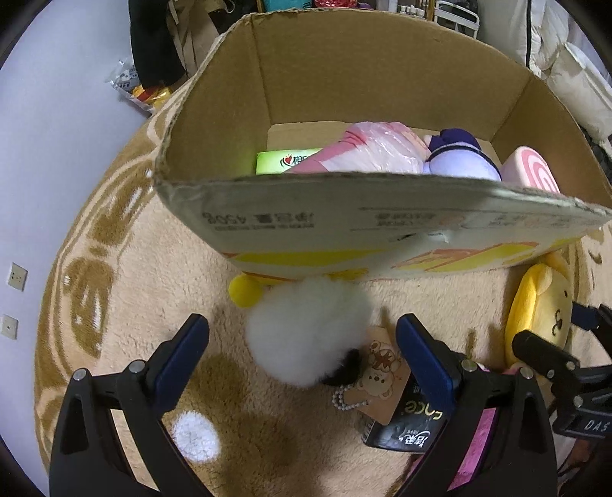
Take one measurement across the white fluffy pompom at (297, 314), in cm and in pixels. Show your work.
True size: about 4.6 cm
Edges: (272, 288), (342, 360)
Size in pixels = sqrt((342 - 272)^2 + (360 - 288)^2) = 100 px
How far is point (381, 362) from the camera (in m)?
0.11
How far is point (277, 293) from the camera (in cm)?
10.7
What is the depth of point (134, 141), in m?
0.25
